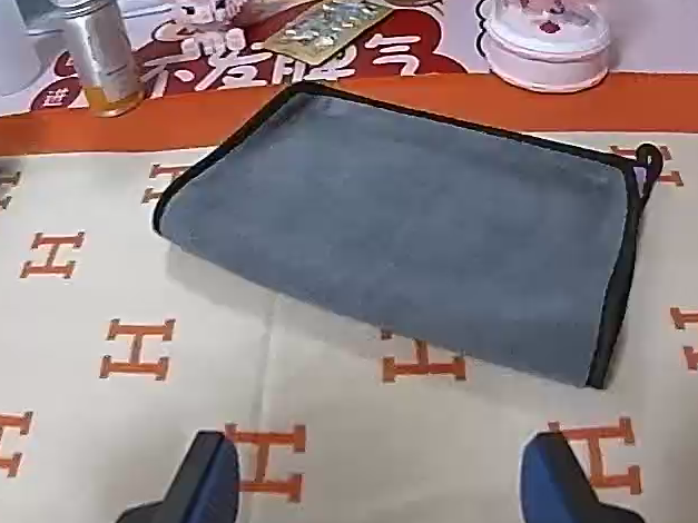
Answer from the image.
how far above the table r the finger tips 20.3 centimeters
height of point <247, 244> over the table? 2.2 centimeters
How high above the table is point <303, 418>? 0.0 centimeters
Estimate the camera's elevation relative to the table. 32.6 centimeters
